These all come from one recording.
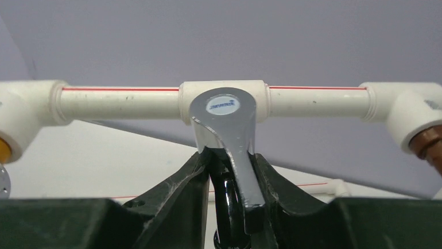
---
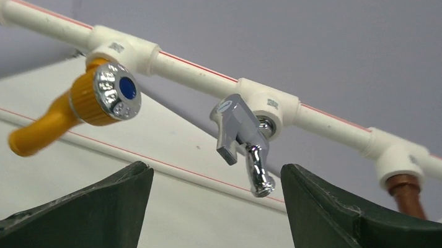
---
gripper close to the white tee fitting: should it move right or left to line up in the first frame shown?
Right.
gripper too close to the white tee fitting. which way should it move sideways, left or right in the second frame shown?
Right.
